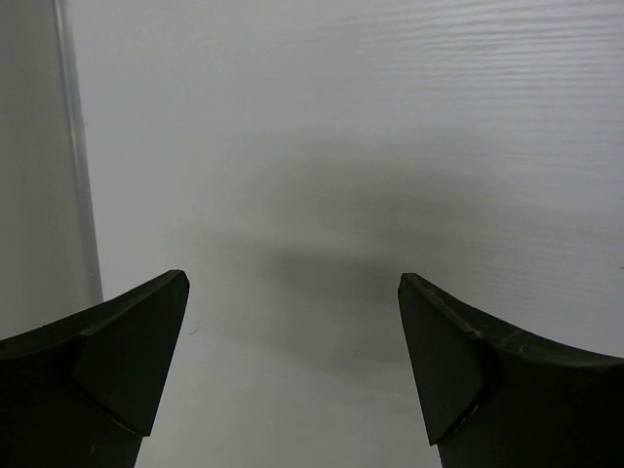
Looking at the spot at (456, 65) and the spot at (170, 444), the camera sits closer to the spot at (456, 65).
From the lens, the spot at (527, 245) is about 20 centimetres away.
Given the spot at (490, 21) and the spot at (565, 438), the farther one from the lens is the spot at (490, 21).
